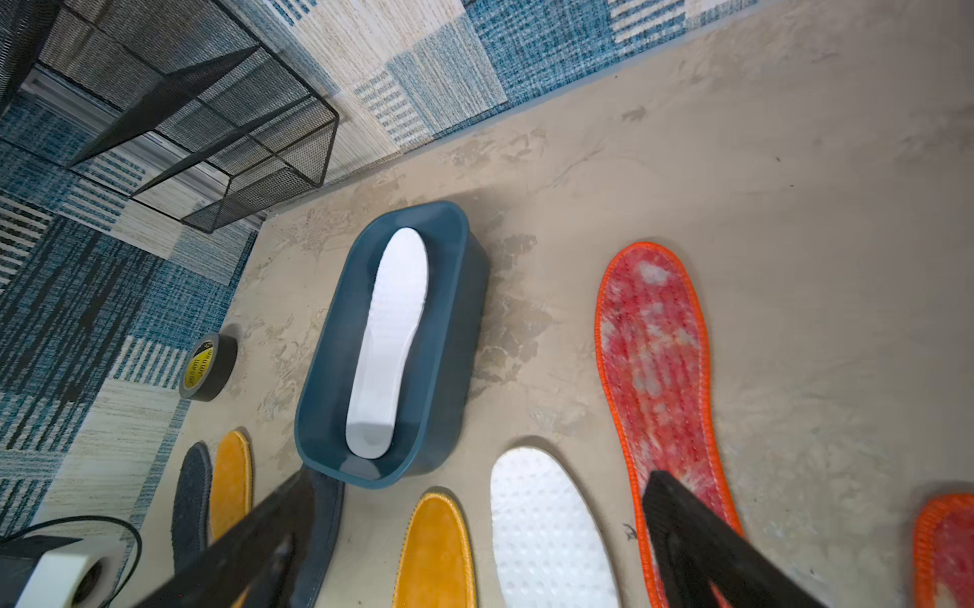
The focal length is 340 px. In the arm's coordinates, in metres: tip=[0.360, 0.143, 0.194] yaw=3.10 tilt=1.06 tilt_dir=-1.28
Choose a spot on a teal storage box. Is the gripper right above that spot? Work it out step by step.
Teal storage box: pixel (438, 370)
Going straight down, the gripper lands at: (618, 502)
Gap right in the image ≈ -0.107 m
Gap up in the image ≈ 0.085 m
Image right, in the arm's axes = (cos(yaw), sin(yaw)) = (cos(3.10), sin(3.10)) = (-0.999, 0.042)
Image up, in the arm's axes = (-sin(yaw), cos(yaw)) = (-0.042, -0.999)
Move = gap right × image right + gap up × image up = -0.107 × (-0.999, 0.042) + 0.085 × (-0.042, -0.999) = (0.103, -0.089) m
New position = tip + move = (0.360, 0.143) + (0.103, -0.089) = (0.463, 0.054) m
Distance to move = √(0.103² + (-0.089)²) = 0.136 m
Lined up (within 0.02 m)? 0.136 ≥ 0.02, so no
